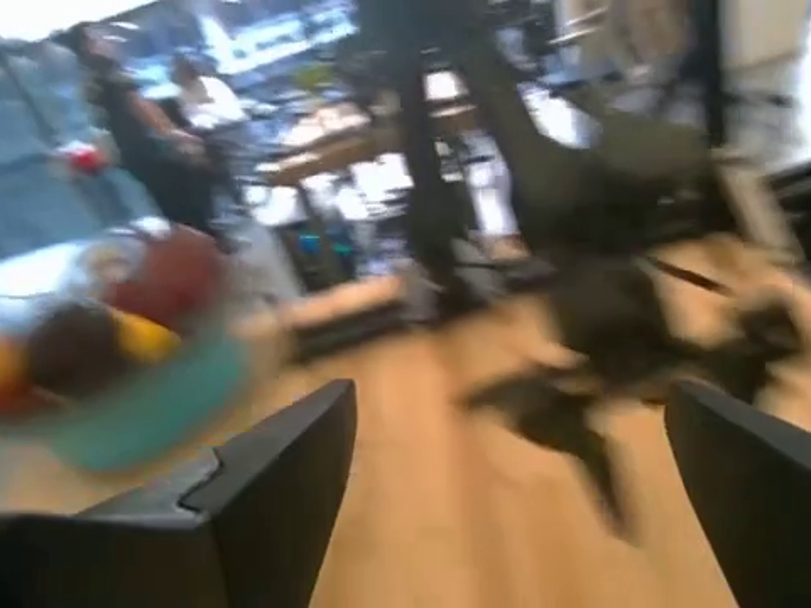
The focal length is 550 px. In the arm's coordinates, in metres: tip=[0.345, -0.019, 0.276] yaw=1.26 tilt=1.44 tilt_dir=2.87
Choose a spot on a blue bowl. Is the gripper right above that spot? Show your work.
Blue bowl: at (149, 421)
Spot straight below the gripper: below the picture
Offset right in the picture ≈ -0.260 m
Offset up in the picture ≈ 0.191 m
Picture right, in the arm's axes = (cos(yaw), sin(yaw)) = (cos(1.26), sin(1.26)) = (0.306, 0.952)
Picture up, in the arm's axes = (-sin(yaw), cos(yaw)) = (-0.952, 0.306)
Move = offset right × picture right + offset up × picture up = -0.260 × (0.306, 0.952) + 0.191 × (-0.952, 0.306) = (-0.261, -0.189) m
Target = tip + move = (0.345, -0.019) + (-0.261, -0.189) = (0.084, -0.208) m
Distance to move = √((-0.261)² + (-0.189)²) = 0.322 m
Lined up (within 0.02 m)? 0.322 ≥ 0.02, so no
